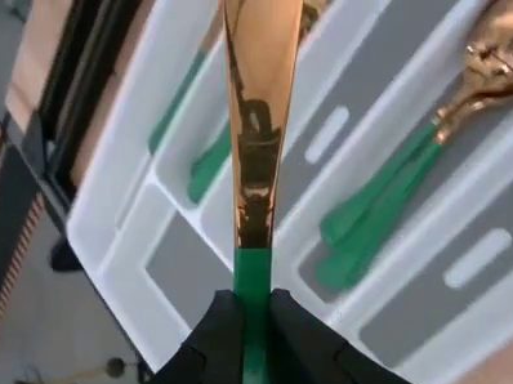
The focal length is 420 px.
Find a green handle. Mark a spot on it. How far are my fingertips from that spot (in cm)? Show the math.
Where the fingertips would meet: pixel (260, 309), depth ≈ 11.0 cm
Green handle: pixel (342, 218), depth ≈ 26.9 cm
Forward = object depth - fingertip depth = 26.9 - 11.0 = 15.9 cm
Right of the fingertips ≈ 6.8 cm
Down from the fingertips ≈ -3.0 cm
Distance = sqrt(forward^2 + right^2 + down^2) = sqrt(15.9^2 + 6.8^2 + (-3.0)^2) = 17.6 cm
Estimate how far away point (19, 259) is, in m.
2.416
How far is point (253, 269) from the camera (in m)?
0.097
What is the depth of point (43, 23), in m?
0.474
